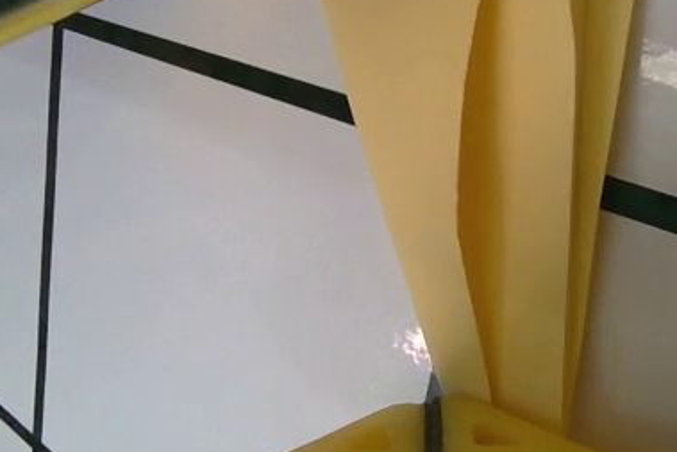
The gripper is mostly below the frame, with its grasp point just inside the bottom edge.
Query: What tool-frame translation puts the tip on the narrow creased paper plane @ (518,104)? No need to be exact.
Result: For the tool tip to get to the narrow creased paper plane @ (518,104), move it 10 mm right, 43 mm up and 11 mm forward.
